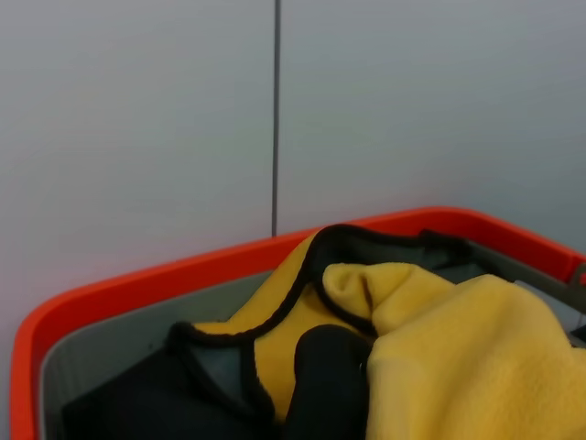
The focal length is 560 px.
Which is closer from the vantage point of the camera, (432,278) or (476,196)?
(432,278)

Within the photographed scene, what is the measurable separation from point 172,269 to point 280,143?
0.393 feet

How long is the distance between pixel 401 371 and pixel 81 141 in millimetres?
222

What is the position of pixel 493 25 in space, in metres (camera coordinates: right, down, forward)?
(0.172, -0.165, 0.470)

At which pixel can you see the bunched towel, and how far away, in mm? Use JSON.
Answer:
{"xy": [439, 339], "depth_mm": 282}

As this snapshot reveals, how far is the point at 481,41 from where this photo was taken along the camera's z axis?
0.471 meters

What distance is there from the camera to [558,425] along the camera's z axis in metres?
0.226

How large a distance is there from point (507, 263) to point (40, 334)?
0.351 m

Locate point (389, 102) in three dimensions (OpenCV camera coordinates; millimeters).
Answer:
(82, -96, 445)

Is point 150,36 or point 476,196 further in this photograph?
point 476,196

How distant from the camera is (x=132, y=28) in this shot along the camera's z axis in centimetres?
32.2

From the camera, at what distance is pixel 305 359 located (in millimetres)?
254

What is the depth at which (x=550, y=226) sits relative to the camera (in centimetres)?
64.4

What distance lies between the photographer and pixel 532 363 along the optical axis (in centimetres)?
24.8

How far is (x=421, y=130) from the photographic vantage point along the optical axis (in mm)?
477

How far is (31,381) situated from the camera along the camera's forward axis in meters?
0.282

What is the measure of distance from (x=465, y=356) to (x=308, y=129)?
0.209 m
